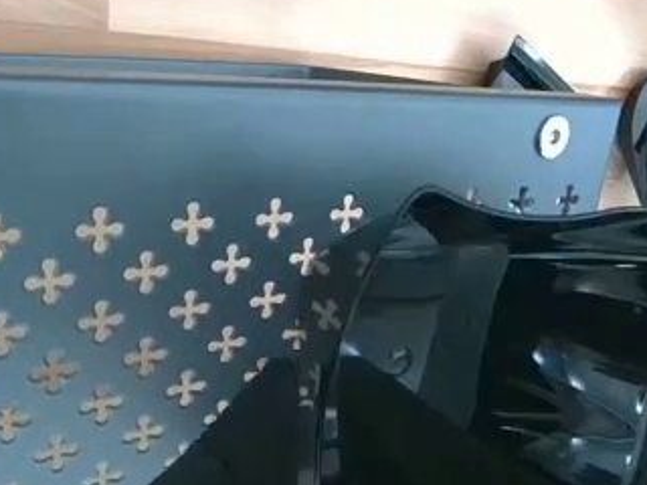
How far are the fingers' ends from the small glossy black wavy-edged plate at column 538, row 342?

Close to 58 mm.

